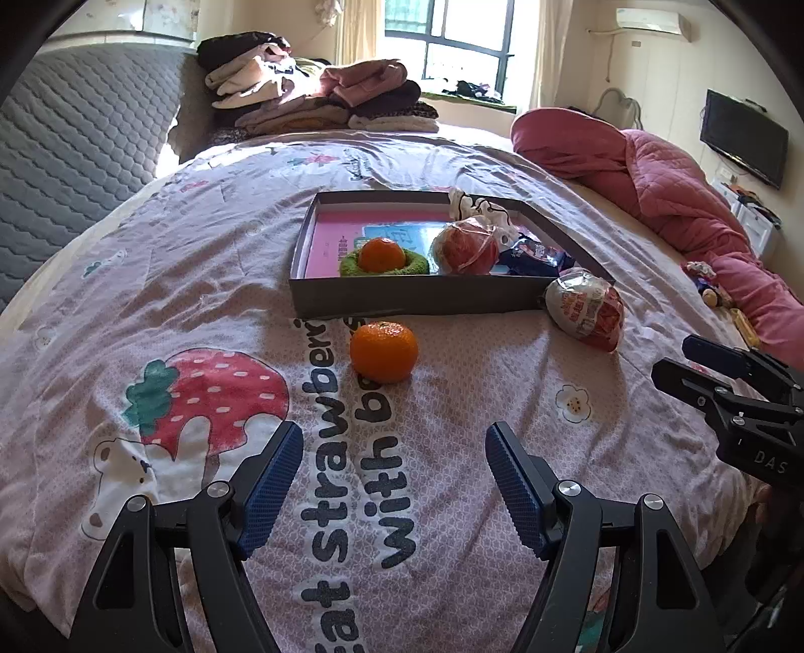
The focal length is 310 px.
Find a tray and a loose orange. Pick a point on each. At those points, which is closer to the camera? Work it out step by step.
Tray: at (417, 297), depth ≈ 23.3 cm
Loose orange: at (385, 350), depth ≈ 17.6 cm
Comparison: 17.6 < 23.3
Closer to the camera: loose orange
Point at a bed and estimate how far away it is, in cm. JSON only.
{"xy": [453, 503], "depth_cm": 14.1}
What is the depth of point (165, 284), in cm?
24.4
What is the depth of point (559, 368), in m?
0.20
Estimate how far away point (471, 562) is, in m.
0.12
